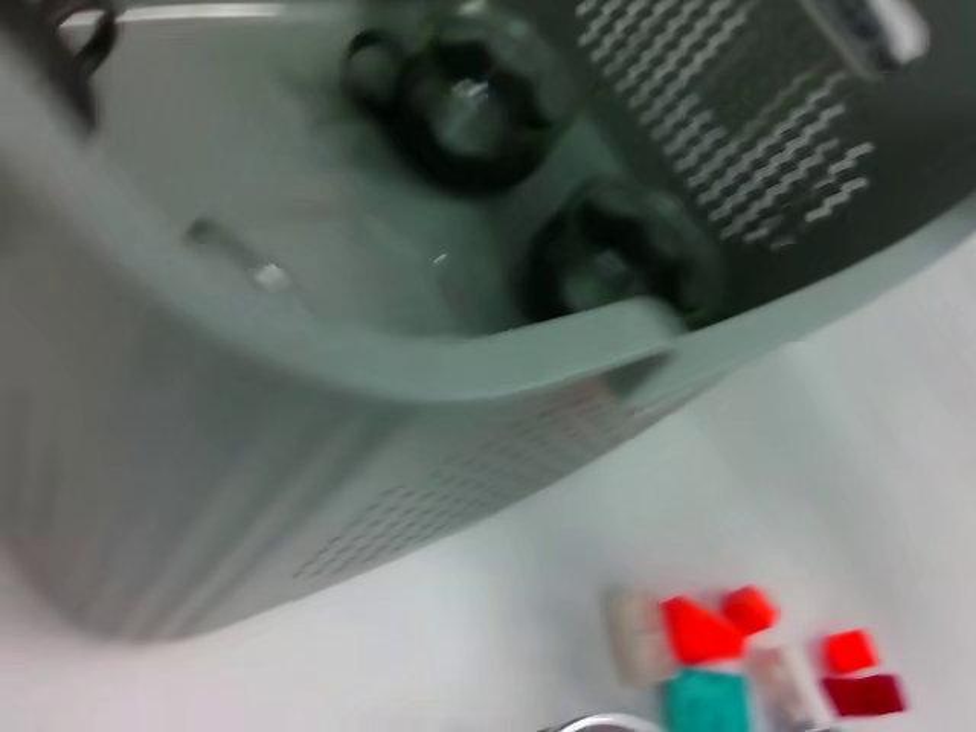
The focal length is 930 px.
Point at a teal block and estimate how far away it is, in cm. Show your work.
Location: (703, 700)
Edge pixels: (664, 699), (748, 699)
Apparent size = 748 − 664 = 84 px
True size ≈ 3.2 cm
Distance from the camera = focal length × true size ÷ apparent size = 930 × 3.2 ÷ 84 = 35.4 cm
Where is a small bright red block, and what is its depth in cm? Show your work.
Location: (748, 609)
Edge pixels: (735, 624), (764, 595)
Apparent size = √((764 − 735)² + (624 − 595)²) = 41 px
True size ≈ 1.6 cm
Distance from the camera = focal length × true size ÷ apparent size = 930 × 1.6 ÷ 41 = 36.3 cm
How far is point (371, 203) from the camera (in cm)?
39.6
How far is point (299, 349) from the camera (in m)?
0.108
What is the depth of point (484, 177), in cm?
41.6
